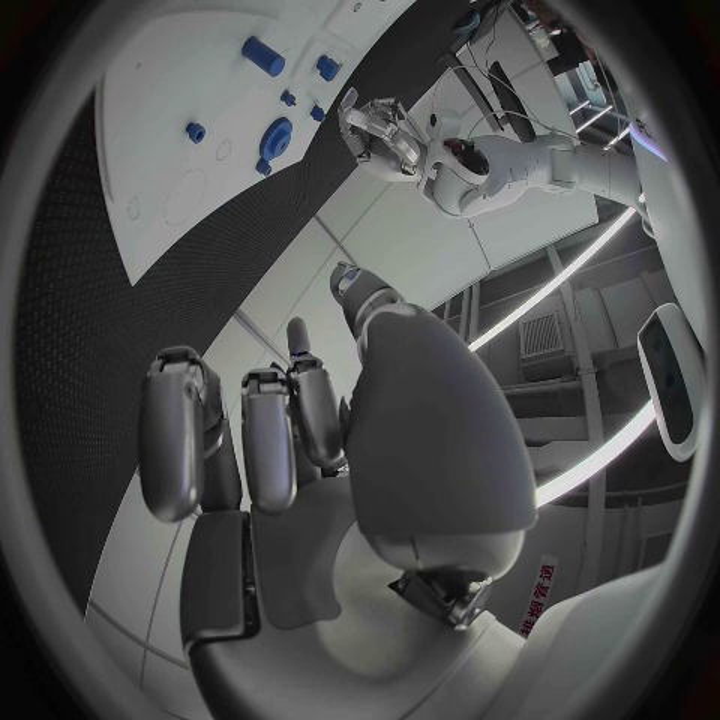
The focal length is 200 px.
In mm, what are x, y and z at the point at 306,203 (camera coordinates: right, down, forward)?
(-194, -515, 732)

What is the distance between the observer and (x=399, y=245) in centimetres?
159.4

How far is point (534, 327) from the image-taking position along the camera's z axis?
2029mm

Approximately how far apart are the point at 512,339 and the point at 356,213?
2560 mm

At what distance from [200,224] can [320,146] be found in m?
0.37

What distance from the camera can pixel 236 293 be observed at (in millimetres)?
671

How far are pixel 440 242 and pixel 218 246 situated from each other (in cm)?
162.8

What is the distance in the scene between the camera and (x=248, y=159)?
0.22m

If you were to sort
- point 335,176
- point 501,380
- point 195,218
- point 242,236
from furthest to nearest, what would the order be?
1. point 501,380
2. point 335,176
3. point 242,236
4. point 195,218

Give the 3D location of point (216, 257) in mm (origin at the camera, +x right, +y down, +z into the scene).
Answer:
(-289, -173, 352)

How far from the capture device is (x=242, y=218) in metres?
0.34

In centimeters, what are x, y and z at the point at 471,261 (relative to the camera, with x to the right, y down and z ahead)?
(99.8, -66.2, 148.0)

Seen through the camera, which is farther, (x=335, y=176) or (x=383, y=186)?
(x=383, y=186)

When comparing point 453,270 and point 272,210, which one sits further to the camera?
point 453,270

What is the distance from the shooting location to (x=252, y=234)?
462 mm

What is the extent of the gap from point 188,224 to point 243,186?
0.12 m

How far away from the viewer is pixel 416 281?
1705 millimetres

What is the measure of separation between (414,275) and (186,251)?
1.71 meters

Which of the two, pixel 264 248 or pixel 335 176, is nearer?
pixel 264 248

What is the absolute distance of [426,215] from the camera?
141.2cm

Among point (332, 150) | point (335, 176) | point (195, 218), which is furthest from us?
point (335, 176)

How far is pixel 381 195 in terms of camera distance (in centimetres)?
143.2

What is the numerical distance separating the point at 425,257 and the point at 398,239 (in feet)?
0.85
